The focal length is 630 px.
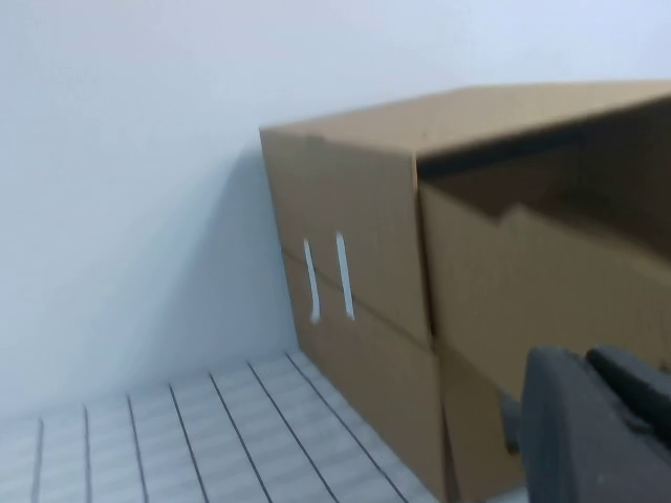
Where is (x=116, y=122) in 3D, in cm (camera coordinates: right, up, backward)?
(-19.4, 12.6, -58.5)

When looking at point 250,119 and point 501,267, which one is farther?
point 250,119

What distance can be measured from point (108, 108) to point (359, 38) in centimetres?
25.1

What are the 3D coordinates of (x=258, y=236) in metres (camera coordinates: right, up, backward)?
(-0.074, 0.025, -0.670)

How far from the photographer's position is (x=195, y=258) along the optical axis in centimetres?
65.5

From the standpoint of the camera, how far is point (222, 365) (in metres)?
0.706

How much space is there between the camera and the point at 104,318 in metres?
0.643

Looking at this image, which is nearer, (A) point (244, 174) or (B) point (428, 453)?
(B) point (428, 453)

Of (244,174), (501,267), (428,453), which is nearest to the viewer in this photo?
(501,267)

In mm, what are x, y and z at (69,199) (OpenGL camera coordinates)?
(-240, 56, -594)

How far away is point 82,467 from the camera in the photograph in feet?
1.835

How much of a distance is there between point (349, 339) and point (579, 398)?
18.65 inches

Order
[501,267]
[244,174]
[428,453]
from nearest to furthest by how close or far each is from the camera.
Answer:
[501,267]
[428,453]
[244,174]

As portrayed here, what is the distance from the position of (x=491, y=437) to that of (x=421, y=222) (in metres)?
0.184

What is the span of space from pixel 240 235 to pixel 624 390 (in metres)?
0.584

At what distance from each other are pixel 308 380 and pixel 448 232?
324 millimetres

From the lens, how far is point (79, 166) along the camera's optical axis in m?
0.587

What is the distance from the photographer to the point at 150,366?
2.232ft

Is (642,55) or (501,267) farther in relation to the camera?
(642,55)

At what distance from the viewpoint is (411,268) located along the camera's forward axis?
42.0cm

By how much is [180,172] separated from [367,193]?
24.8cm

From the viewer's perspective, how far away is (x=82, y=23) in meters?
0.555

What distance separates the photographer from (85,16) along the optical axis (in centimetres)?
55.5
